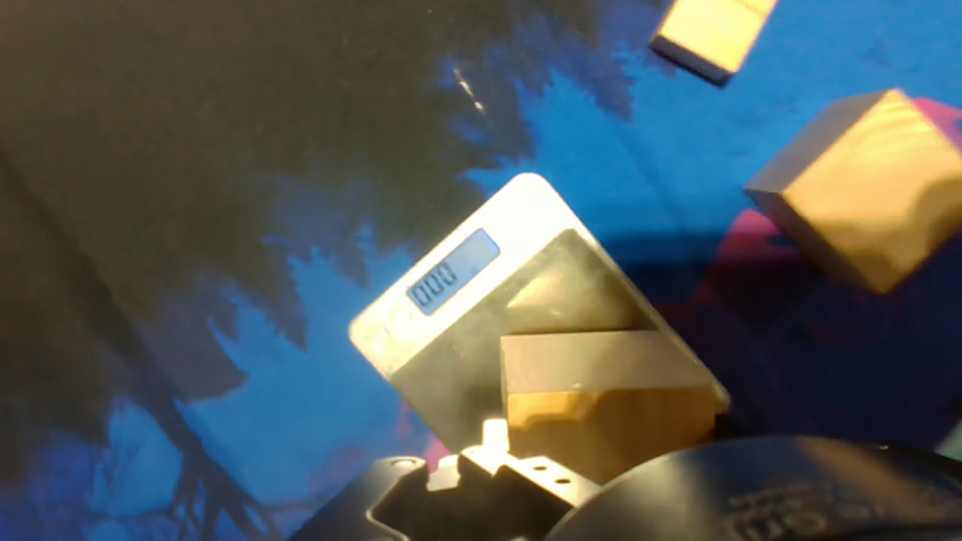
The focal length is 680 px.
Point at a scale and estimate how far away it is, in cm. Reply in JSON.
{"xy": [519, 277], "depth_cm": 27.6}
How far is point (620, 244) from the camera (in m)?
0.282
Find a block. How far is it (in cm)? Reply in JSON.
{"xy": [857, 188], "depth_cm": 22.5}
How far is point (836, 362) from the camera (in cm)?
28.4
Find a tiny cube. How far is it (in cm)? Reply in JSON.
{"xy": [707, 35], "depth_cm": 24.1}
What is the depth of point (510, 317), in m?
0.277
